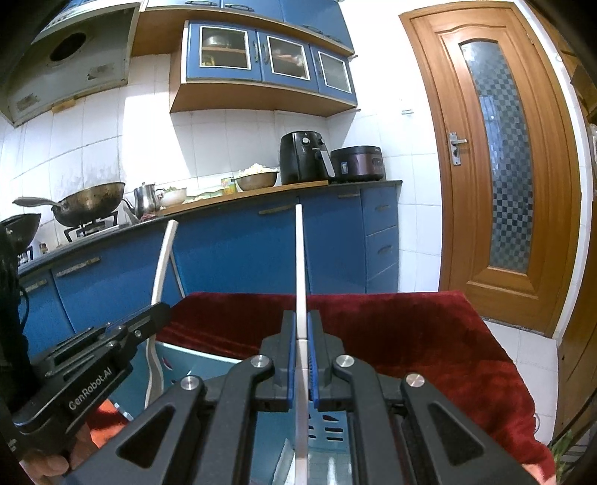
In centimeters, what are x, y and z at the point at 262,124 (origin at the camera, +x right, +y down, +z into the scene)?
(-21.7, -79.4, 117.6)

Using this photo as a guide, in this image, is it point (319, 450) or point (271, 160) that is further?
point (271, 160)

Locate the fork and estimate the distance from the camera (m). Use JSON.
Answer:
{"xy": [162, 269], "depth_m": 0.161}

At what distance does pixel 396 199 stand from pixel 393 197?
1.13 inches

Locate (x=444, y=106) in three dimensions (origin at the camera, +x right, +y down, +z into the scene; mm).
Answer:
(781, -819, 840)

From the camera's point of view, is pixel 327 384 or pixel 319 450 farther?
pixel 319 450

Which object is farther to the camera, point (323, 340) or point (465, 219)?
point (465, 219)

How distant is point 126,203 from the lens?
800mm

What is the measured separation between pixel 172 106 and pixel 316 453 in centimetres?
125.5

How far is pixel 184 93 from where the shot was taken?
2.307ft

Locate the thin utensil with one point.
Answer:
(300, 284)

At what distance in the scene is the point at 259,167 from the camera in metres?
0.92

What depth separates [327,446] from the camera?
139mm

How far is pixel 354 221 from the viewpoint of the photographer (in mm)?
1031

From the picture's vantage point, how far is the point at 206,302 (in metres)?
0.44

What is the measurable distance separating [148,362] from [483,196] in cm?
136.0

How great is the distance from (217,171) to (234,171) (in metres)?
0.10

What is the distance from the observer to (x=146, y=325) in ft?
0.41

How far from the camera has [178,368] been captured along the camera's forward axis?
14.6cm

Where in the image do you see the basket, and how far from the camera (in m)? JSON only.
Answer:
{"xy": [194, 360], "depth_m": 0.135}
